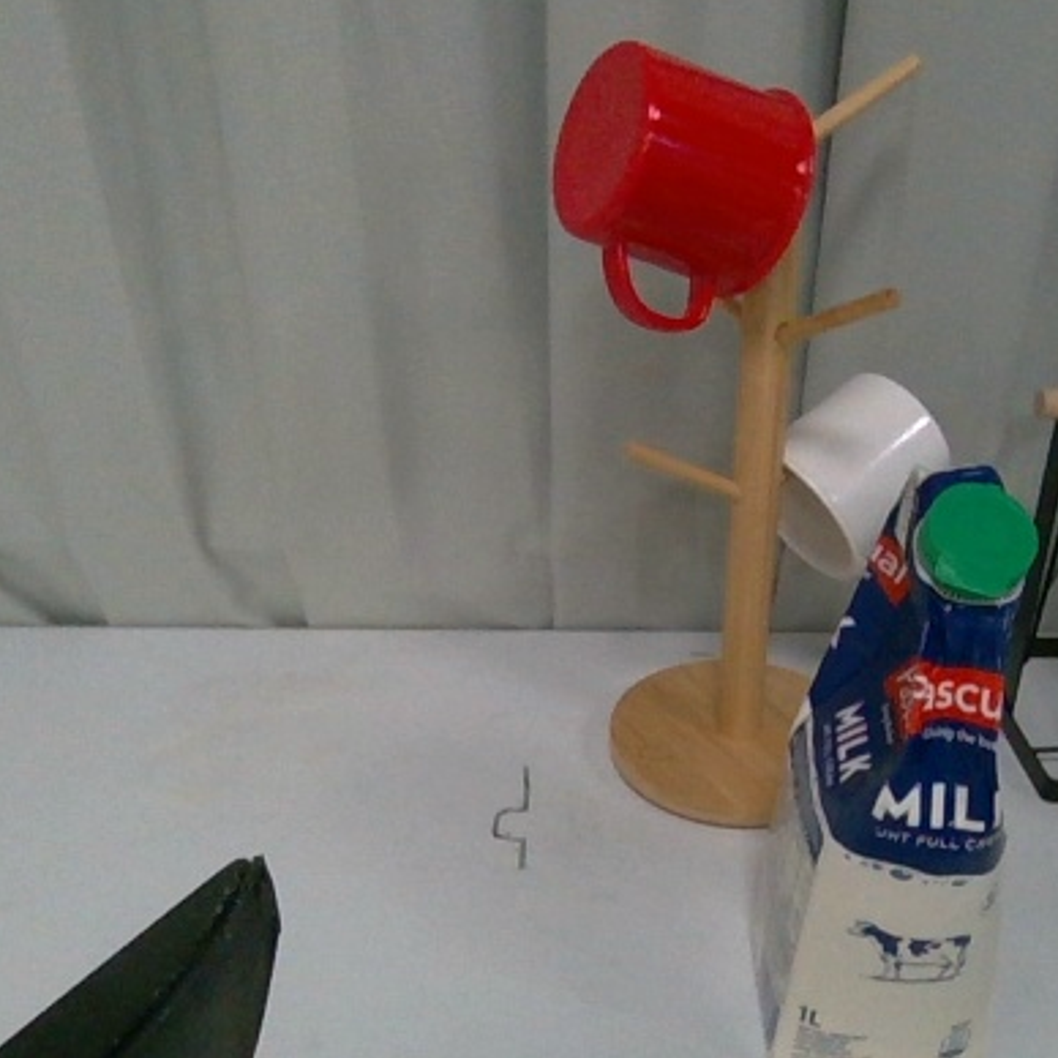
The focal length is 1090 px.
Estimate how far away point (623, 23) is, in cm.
44.2
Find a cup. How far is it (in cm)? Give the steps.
Pixel: (685, 167)
Edge pixels: (632, 319), (714, 74)
Size in pixels = √((714 − 632)² + (319 − 74)²) = 258 px
Actual size ≈ 8.2 cm
Depth = focal length × actual size / size in pixels = 1090 × 8.2 / 258 = 34.6 cm
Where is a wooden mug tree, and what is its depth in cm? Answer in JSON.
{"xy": [702, 726], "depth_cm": 53.2}
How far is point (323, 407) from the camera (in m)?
0.532
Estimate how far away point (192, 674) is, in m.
0.600
